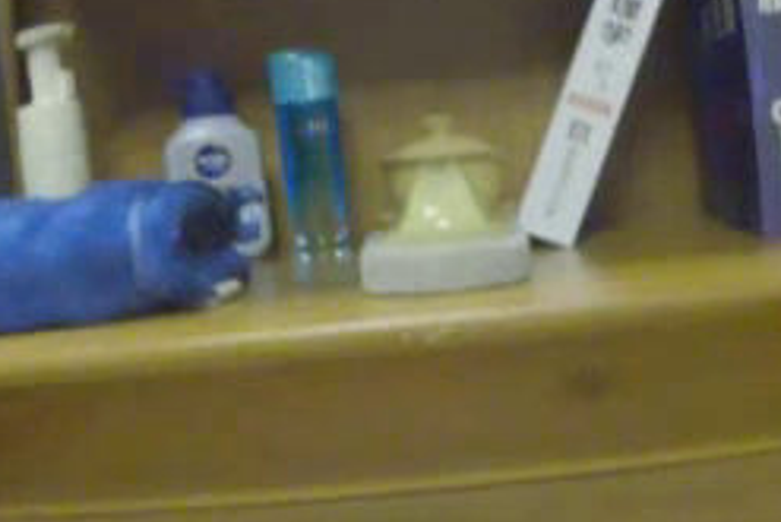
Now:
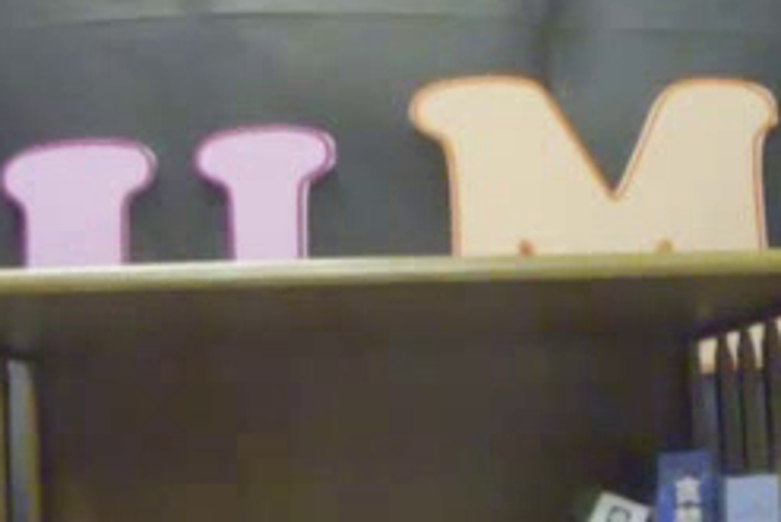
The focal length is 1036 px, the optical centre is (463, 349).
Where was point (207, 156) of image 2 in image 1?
out of view
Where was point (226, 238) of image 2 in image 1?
out of view
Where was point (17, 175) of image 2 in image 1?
out of view
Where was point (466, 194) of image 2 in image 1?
out of view
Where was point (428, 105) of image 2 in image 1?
out of view
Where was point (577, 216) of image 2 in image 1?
out of view
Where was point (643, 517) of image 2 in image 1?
out of view
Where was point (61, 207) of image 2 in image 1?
out of view
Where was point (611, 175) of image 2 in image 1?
out of view
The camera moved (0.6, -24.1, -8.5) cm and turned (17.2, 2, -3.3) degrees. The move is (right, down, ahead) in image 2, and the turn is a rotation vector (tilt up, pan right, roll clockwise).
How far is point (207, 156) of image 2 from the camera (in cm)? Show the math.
Same point in image 1: out of view, so can't triangulate
Estimated depth ≈ 90.4 cm
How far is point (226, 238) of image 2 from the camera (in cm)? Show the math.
Same point in image 1: out of view, so can't triangulate
Estimated depth ≈ 89.6 cm
